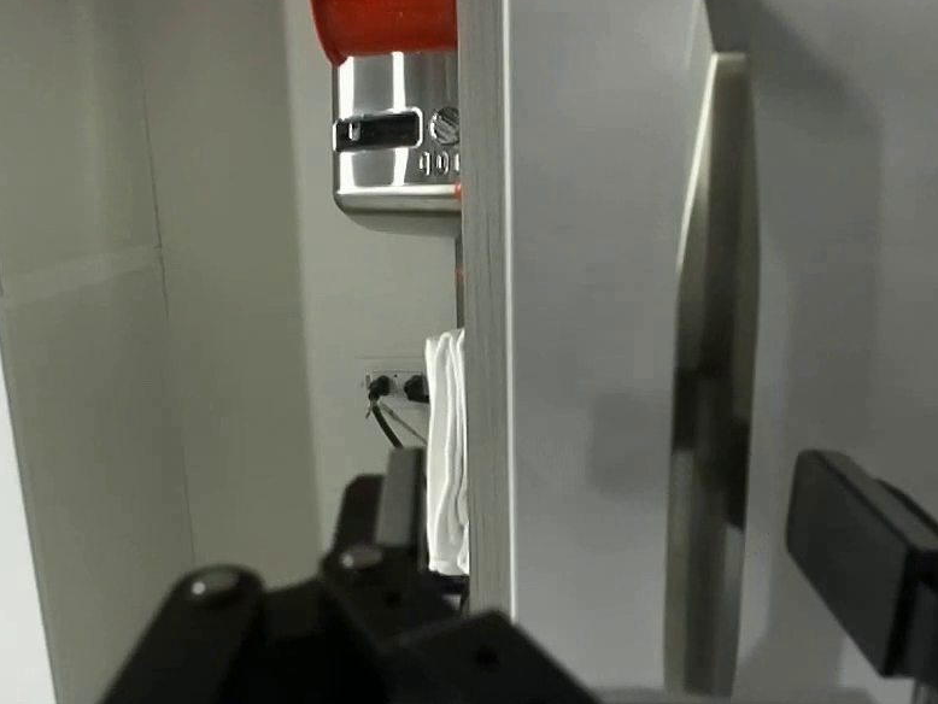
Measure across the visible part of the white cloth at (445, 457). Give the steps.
Actual span ≈ 14.4 cm
Edge pixels: (443, 333), (448, 574)
Apparent span = √((448 - 443)² + (574 - 333)²) = 241 px
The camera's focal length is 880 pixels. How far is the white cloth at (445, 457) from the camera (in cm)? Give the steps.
Depth = focal length · actual span / apparent span = 880 · 14.4 / 241 = 52.6 cm
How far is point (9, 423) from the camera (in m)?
0.845
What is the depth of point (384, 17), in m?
0.448
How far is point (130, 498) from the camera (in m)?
1.065
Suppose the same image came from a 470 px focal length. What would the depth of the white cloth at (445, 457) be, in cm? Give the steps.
Depth = focal length · actual span / apparent span = 470 · 14.4 / 241 = 28.1 cm
